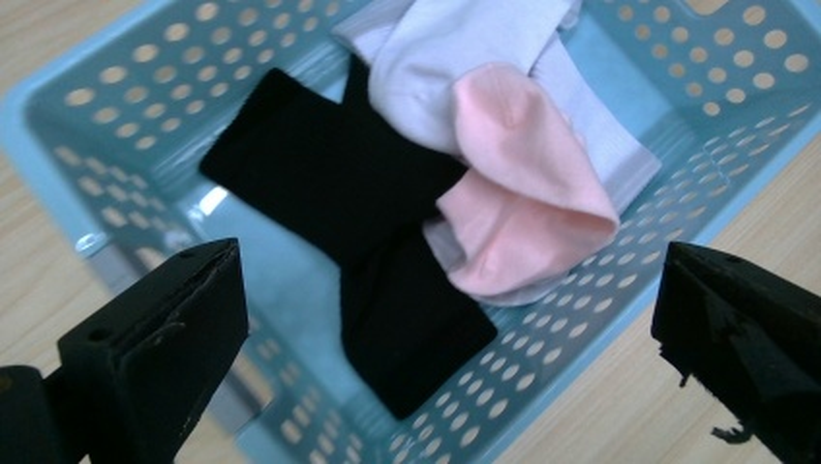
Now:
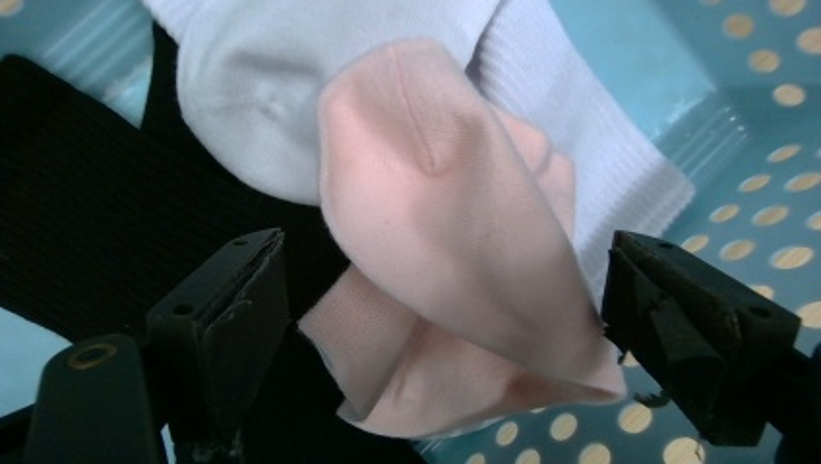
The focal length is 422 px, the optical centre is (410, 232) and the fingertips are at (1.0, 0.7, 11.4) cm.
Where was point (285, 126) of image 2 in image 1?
[426, 106]
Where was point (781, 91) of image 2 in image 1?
[707, 107]
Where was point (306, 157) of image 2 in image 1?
[436, 122]
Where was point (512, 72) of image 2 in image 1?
[548, 87]
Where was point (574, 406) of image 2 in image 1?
[592, 269]
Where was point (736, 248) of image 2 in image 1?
[689, 196]
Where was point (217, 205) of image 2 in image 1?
[382, 147]
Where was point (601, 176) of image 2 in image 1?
[603, 154]
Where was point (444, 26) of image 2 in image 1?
[513, 60]
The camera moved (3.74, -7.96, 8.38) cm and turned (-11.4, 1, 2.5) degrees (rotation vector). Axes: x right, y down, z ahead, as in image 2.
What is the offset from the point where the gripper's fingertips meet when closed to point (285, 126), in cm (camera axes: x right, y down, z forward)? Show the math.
In image 1: (426, 106)
Lens distortion: small
Without the rotation = (426, 106) rotated by (11.4, -1, -2.5) degrees = (412, 7)
Disparity in x = 412 - 285 = 127 px
Pixels from centre = 412 - 410 = 2 px
Depth = (focal length * move right - pixels from centre * move ahead) / disparity = (422 * 3.74 - 2 * 8.38) / 127 = (1578.28 - 16.76) / 127 = 1561.52 / 127 = 12.3 cm
Right of the camera = (x - centre x) * depth / focal length = (285 - 410) * 12.3 / 422 = -3.6 cm
Down from the camera = (y - centre y) * depth / focal length = (126 - 232) * 12.3 / 422 = -3.1 cm
Offset = (right, down, depth) - fingertips = (-3.6, -3.1, 12.3) - (1.0, 0.7, 11.4) = (-4.6, -3.8, 0.9) cm
Between the fingers? no
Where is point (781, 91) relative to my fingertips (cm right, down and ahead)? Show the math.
In image 1: (707, 107)
Lens distortion: small
Without the rotation = (707, 107) rotated by (11.4, -1, -2.5) degrees = (713, -3)
Disparity in y = -3 - 91 = -94 px
Pixels from centre = -3 - 232 = -235 px
Depth = (focal length * move down - pixels from centre * move ahead) / disparity = (422 * (-7.96) - (-235) * 8.38) / (-94) = (-3359.12 - (-1969.3)) / (-94) = -1389.82 / (-94) = 14.8 cm
Right of the camera = (x - centre x) * depth / focal length = (781 - 410) * 14.8 / 422 = 13.0 cm
Down from the camera = (y - centre y) * depth / focal length = (91 - 232) * 14.8 / 422 = -4.9 cm
Offset = (right, down, depth) - fingertips = (13.0, -4.9, 14.8) - (1.0, 0.7, 11.4) = (12.0, -5.6, 3.4) cm
Between the fingers? no
